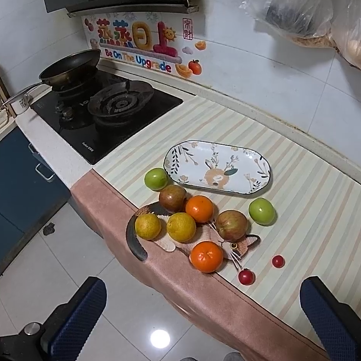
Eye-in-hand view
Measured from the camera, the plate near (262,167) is 614 millimeters away.
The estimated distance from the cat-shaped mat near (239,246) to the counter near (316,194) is 271 millimeters.
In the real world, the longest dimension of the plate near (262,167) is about 287 millimeters.
